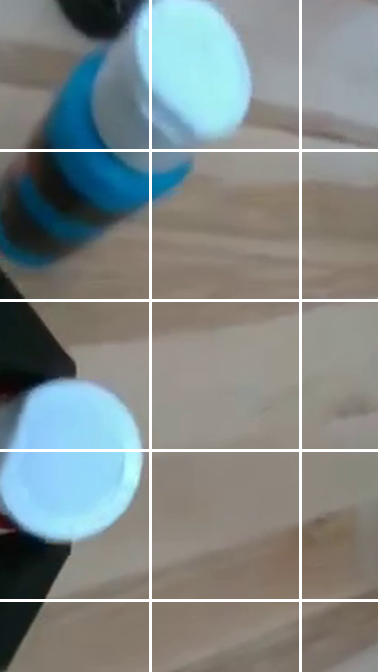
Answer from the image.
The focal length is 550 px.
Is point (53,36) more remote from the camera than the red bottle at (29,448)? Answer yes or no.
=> Yes.
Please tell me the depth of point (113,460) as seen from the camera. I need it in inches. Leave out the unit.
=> 3.6
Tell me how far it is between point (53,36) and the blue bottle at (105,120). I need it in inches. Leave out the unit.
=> 4.4
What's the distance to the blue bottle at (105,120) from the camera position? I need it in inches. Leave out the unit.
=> 4.7
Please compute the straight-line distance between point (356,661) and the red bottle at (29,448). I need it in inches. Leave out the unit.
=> 9.8
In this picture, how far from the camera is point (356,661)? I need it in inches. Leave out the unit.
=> 10.1
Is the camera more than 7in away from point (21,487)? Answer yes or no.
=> No.
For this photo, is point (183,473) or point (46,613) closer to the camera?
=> point (46,613)
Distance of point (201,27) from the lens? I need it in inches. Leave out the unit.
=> 4.5
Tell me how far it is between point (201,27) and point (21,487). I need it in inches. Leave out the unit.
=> 3.6
